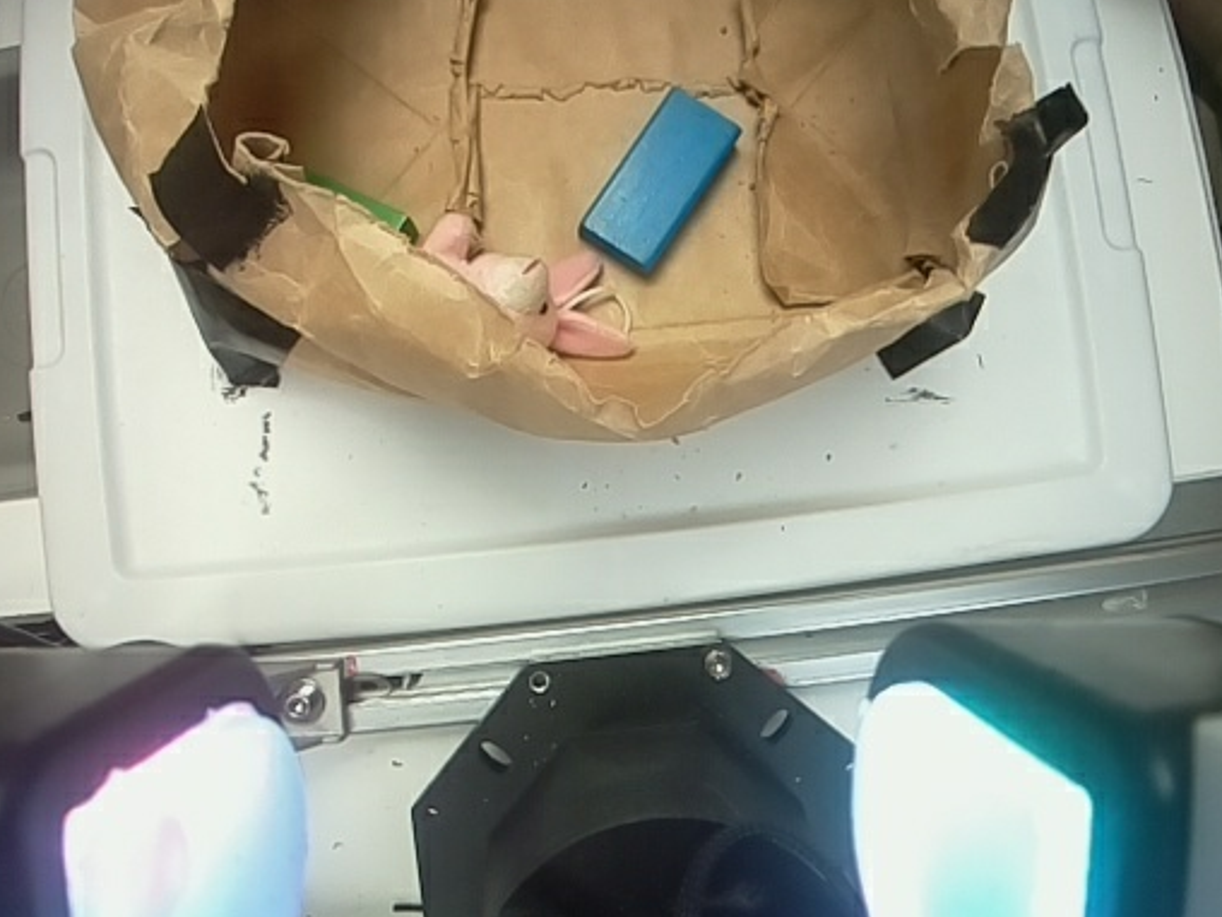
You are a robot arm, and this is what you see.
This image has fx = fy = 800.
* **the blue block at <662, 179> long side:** 6.5 cm.
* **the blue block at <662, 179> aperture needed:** 3.0 cm.
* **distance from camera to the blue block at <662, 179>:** 27.5 cm.
